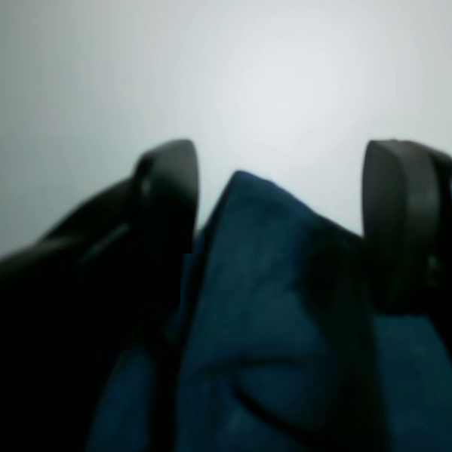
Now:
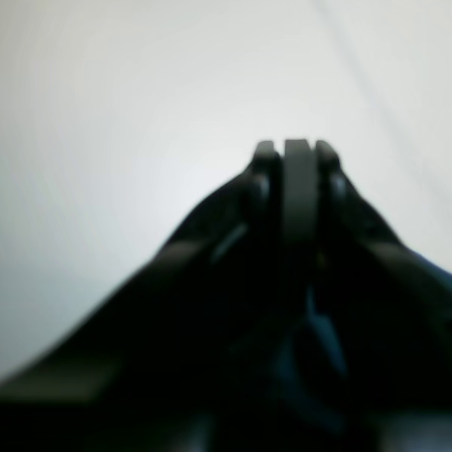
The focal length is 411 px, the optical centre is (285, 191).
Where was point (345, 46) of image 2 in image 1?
out of view
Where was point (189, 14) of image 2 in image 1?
out of view
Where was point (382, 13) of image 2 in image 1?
out of view
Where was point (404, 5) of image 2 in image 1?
out of view
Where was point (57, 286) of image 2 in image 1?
[179, 38]
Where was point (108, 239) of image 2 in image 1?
out of view
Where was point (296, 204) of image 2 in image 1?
moved
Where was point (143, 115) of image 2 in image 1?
out of view
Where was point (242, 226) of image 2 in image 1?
on the gripper
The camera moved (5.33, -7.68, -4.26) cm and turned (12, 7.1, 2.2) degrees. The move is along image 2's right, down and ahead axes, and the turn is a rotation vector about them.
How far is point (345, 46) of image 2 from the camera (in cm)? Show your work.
Match in image 1: out of view, so can't triangulate
Depth: about 34.2 cm
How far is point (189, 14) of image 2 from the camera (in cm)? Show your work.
Match in image 1: out of view, so can't triangulate
Depth: about 30.7 cm
